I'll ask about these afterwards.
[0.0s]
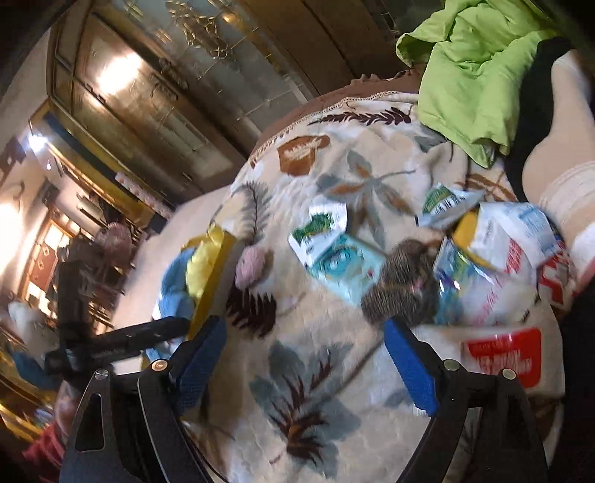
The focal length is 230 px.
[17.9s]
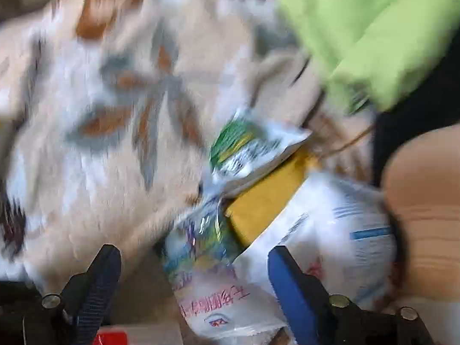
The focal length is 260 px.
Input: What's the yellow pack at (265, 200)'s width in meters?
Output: About 0.022 m, judging by the image.
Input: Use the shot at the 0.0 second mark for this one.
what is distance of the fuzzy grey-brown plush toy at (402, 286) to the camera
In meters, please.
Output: The fuzzy grey-brown plush toy at (402, 286) sits about 0.152 m away.
